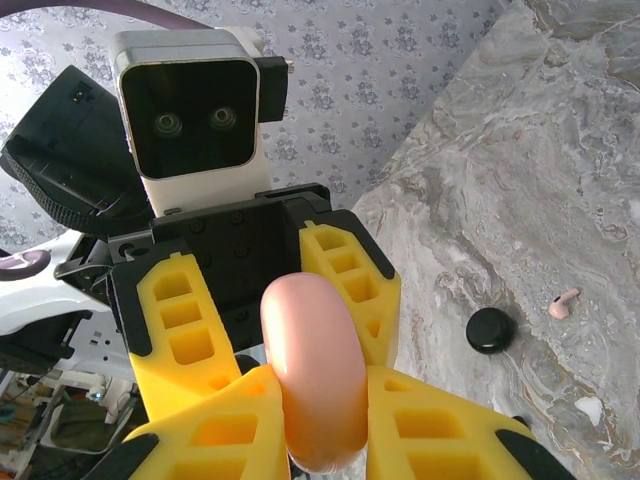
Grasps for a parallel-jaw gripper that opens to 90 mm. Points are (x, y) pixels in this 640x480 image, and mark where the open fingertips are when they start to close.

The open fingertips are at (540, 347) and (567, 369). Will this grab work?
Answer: No

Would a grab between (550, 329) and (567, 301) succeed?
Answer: No

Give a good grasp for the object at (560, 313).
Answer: [[542, 299], [588, 311]]

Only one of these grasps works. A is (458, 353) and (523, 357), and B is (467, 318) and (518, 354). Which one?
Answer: B

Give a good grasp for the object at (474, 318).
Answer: [[475, 361], [510, 304]]

